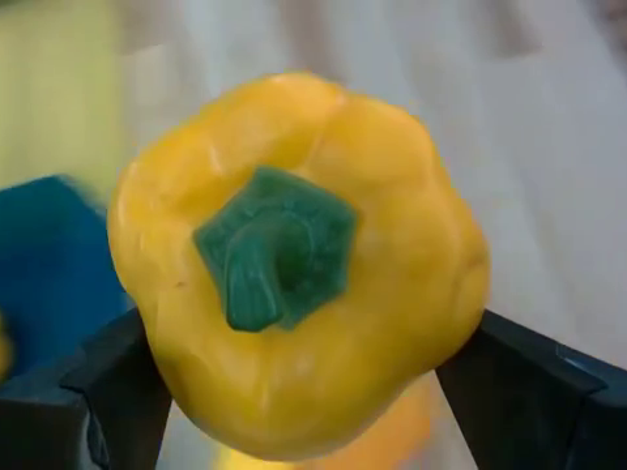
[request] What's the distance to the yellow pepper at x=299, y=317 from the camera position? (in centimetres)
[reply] 6.8
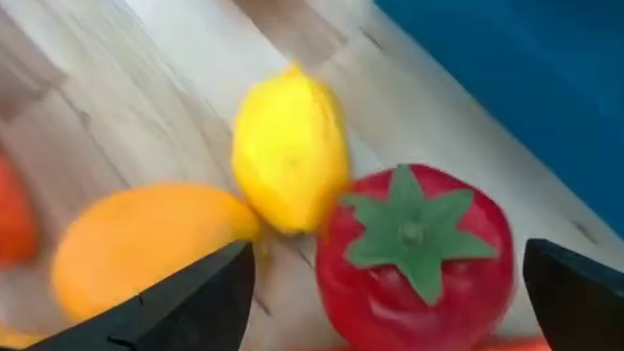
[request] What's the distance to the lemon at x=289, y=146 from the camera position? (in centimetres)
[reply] 15.6
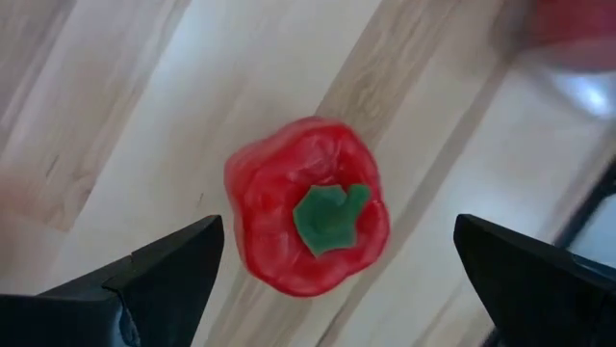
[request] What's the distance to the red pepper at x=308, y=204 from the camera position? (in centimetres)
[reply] 12.3
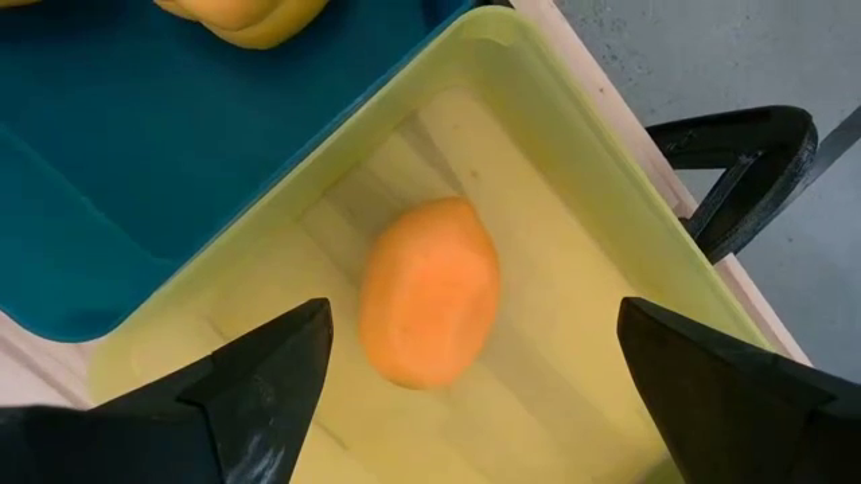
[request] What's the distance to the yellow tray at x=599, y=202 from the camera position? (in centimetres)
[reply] 19.6
